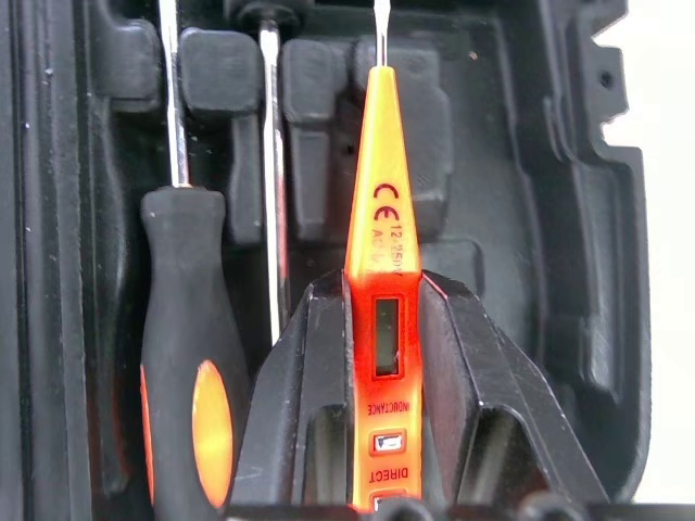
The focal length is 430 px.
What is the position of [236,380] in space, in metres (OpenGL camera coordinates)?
(-0.024, -0.026, -0.093)

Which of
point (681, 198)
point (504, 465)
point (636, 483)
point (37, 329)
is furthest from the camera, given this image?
point (681, 198)

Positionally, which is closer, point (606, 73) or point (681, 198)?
point (606, 73)

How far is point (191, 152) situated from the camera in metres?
0.102

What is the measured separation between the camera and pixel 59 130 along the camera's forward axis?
3.38 inches

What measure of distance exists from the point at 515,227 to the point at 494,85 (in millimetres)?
43

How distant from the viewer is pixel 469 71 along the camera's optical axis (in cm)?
12.6

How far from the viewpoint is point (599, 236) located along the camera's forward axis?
0.114 metres

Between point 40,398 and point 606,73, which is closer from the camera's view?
point 40,398

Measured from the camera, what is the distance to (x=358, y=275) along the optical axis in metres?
0.090

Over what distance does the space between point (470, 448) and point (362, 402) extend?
0.032m

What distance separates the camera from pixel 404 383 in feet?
0.305

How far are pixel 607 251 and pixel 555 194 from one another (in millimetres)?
20

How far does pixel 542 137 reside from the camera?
120mm

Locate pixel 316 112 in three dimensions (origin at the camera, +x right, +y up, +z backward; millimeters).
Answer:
(-7, 36, -102)

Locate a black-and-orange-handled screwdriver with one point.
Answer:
[190,359]

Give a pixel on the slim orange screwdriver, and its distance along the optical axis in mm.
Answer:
(380, 271), 90 mm

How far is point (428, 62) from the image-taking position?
0.108m

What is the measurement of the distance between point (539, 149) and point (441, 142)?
34mm
